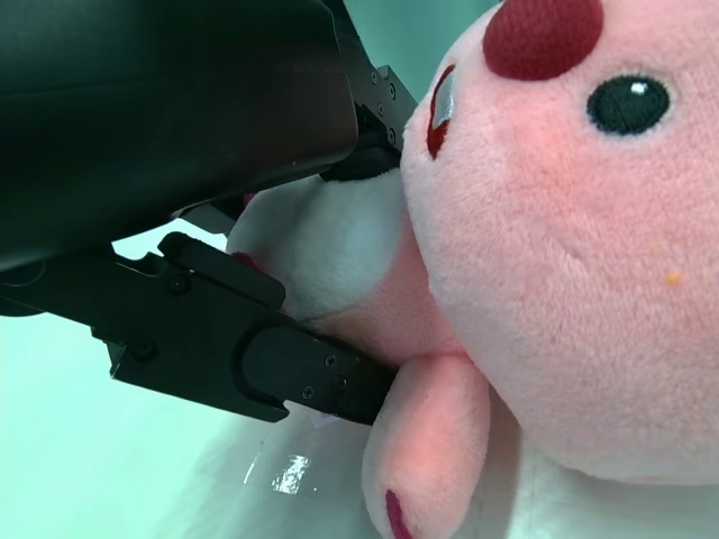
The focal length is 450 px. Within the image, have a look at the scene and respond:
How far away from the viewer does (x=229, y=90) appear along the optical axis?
2.70 inches

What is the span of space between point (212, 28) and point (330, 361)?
0.069 metres

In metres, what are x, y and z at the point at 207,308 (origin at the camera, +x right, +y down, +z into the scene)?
(-0.030, 0.007, 0.084)

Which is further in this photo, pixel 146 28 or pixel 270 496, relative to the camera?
pixel 270 496

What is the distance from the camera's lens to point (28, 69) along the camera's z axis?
53 millimetres

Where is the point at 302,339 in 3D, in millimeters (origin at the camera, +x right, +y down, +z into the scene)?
(-14, 15, 97)

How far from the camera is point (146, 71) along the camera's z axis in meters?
0.061

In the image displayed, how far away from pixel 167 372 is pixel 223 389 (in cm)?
1.1

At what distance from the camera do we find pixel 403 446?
96mm

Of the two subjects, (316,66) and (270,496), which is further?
(270,496)

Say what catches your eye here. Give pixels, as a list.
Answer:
- doll [561,225]

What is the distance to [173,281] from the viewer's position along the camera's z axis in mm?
80

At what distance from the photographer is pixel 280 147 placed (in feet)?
0.249

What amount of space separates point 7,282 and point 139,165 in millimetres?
27

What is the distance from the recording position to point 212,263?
0.088 m

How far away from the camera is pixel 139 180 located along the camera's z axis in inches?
2.47

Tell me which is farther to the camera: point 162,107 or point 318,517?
point 318,517
